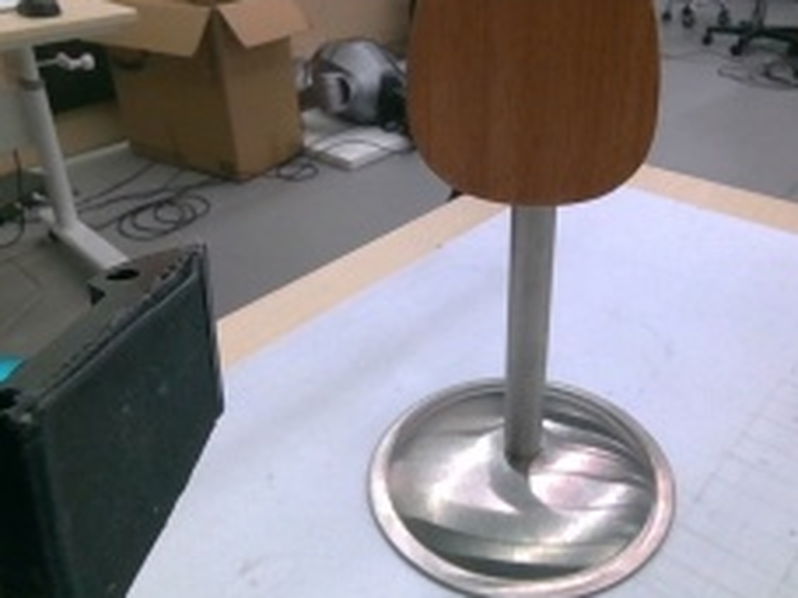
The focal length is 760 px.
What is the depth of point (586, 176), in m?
0.24
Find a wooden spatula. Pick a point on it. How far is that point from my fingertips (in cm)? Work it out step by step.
Where the fingertips would meet: pixel (523, 298), depth ~ 11.4 cm
Wooden spatula: pixel (533, 61), depth ~ 22.4 cm
Forward = object depth - fingertip depth = 22.4 - 11.4 = 11.0 cm
Right of the fingertips ~ 1.2 cm
Down from the fingertips ~ -6.3 cm
Total distance = sqrt(forward**2 + right**2 + down**2) = sqrt(11.0**2 + 1.2**2 + (-6.3)**2) = 12.7 cm
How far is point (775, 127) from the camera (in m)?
2.82
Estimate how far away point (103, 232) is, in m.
2.06
